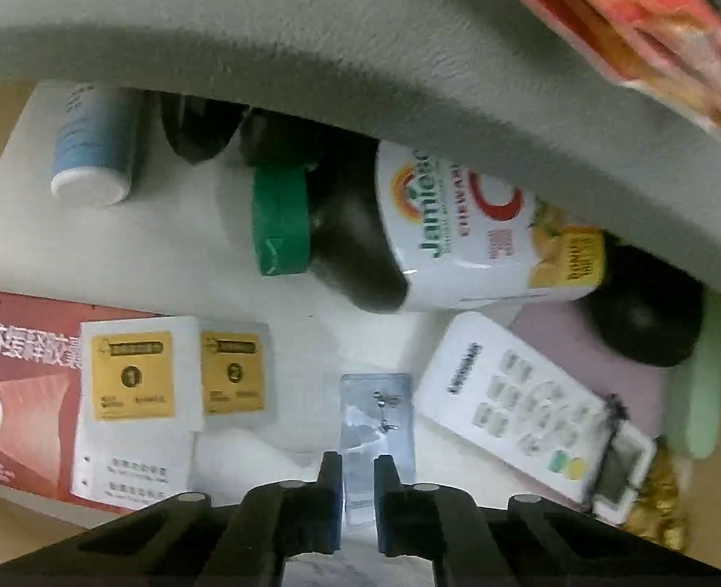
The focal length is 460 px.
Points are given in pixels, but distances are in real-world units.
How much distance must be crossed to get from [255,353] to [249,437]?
0.092 ft

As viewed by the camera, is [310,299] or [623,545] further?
[310,299]

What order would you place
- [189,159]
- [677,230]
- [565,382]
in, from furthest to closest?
[565,382] → [189,159] → [677,230]

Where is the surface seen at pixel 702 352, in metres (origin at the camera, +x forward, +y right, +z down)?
(0.196, 0.182, 0.024)

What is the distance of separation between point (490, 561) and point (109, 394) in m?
0.108

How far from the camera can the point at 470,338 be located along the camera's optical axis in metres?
0.168

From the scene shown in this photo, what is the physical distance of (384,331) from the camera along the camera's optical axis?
165mm

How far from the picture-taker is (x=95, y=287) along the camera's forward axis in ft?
0.407

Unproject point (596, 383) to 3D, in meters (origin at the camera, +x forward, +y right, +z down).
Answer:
(0.177, 0.101, 0.036)

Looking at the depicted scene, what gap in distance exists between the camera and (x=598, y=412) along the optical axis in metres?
0.177

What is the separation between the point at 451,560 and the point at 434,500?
2.2 cm

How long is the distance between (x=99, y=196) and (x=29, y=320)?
4.4cm

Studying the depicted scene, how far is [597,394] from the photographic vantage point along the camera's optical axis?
0.177 metres

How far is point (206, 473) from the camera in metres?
0.136

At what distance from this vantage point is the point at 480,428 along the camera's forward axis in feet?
0.535

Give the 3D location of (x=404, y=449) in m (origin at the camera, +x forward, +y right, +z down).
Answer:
(0.157, 0.016, 0.055)

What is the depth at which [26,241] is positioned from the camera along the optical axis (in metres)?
0.119

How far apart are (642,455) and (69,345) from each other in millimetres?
241

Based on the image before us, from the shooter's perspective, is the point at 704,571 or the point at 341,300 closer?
the point at 704,571

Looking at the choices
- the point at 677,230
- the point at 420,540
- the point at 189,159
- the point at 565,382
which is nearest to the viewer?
the point at 420,540

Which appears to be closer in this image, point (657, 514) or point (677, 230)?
point (677, 230)

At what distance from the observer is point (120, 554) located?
0.065 meters

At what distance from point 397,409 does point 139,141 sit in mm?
129
